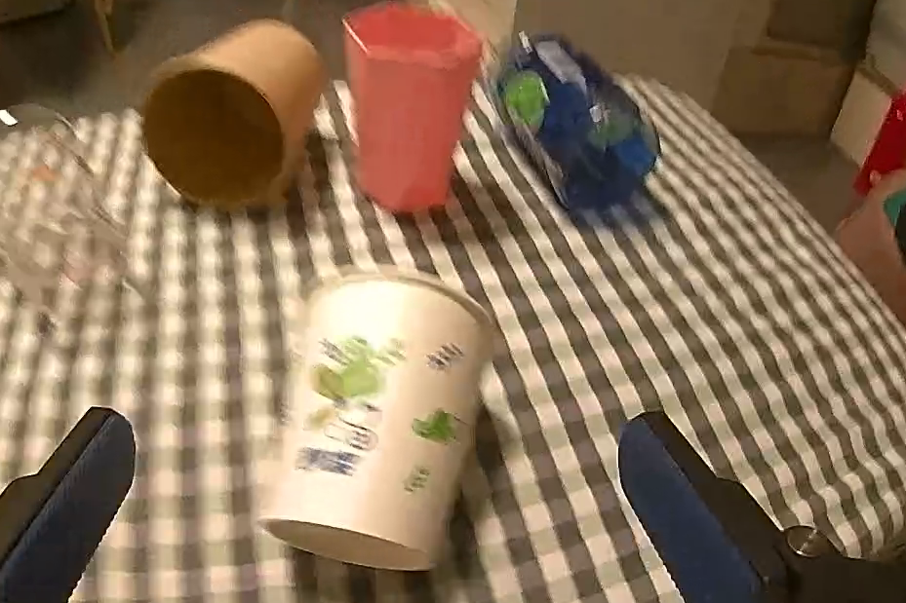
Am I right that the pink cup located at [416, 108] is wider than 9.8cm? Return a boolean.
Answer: False
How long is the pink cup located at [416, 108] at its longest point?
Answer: About 10.8cm.
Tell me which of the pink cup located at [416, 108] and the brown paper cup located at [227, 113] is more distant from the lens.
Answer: The brown paper cup.
